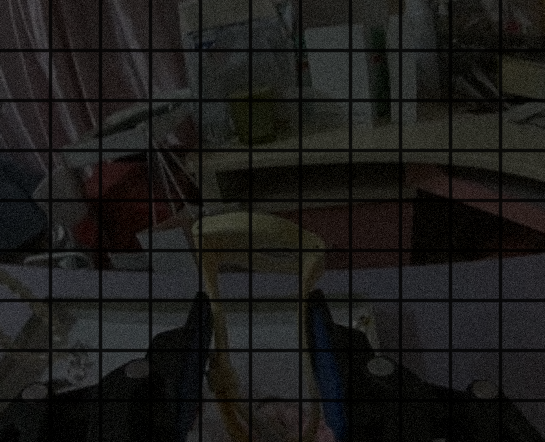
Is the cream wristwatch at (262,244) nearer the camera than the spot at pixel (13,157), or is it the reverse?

the cream wristwatch at (262,244)

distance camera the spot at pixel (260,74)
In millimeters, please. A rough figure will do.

roughly 605mm

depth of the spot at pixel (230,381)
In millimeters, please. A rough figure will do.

roughly 105mm

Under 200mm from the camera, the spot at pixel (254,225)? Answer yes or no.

yes

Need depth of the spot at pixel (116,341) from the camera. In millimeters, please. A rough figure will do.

roughly 267mm

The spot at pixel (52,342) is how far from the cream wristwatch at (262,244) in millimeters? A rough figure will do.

roughly 276mm

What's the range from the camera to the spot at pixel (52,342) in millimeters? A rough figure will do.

roughly 272mm

